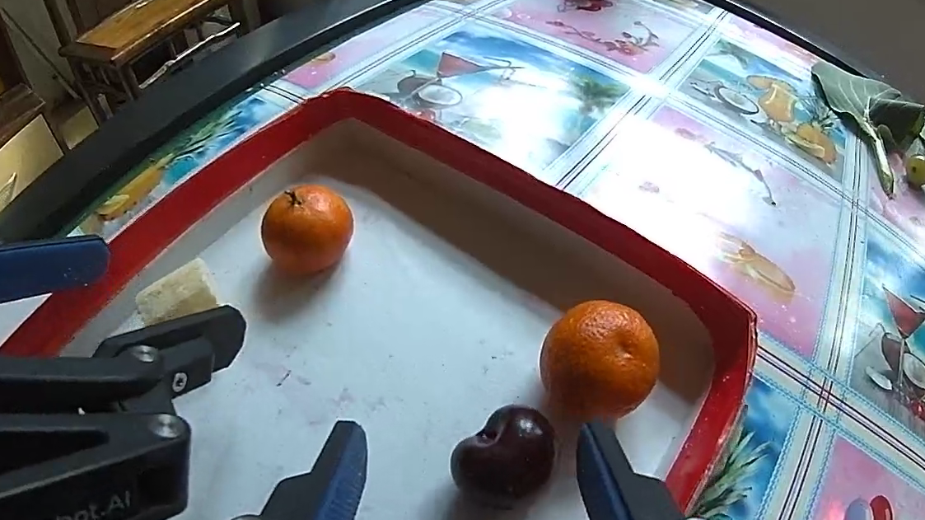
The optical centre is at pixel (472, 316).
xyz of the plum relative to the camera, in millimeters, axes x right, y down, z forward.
[10, 41, 133]

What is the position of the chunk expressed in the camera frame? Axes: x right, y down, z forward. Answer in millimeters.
[-99, -5, 153]

